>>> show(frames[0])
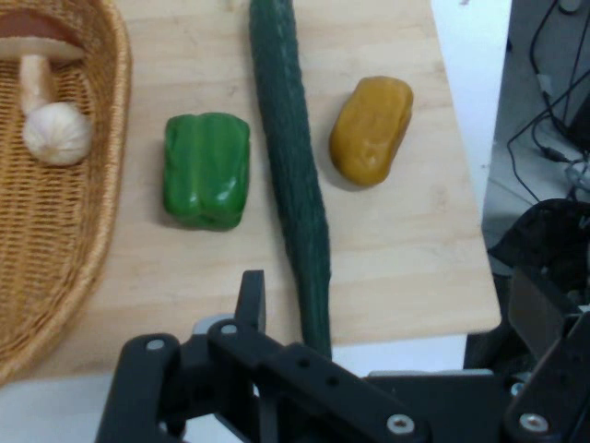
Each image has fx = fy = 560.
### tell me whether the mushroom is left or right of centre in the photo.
left

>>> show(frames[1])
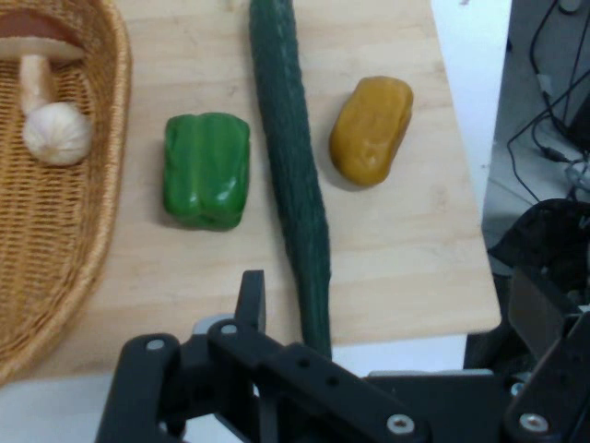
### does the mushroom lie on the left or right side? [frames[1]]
left

